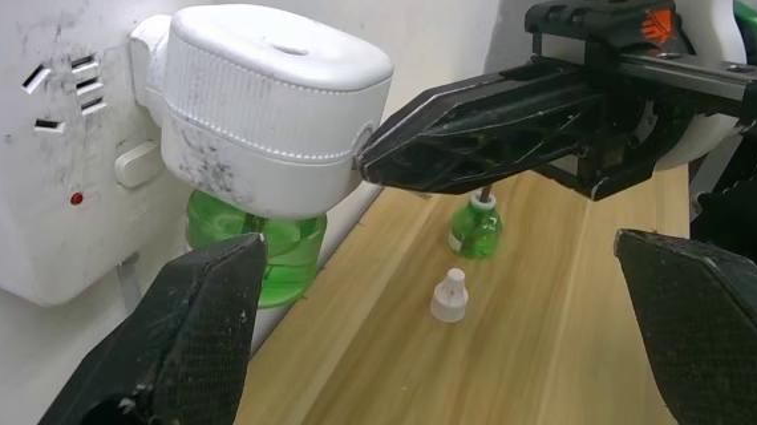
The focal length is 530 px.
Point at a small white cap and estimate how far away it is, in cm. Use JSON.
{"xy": [450, 294], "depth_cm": 37.6}
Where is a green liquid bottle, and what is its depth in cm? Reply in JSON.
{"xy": [266, 249], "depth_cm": 10.1}
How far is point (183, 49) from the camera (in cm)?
11.7
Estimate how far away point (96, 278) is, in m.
0.19
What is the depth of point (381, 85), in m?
0.13
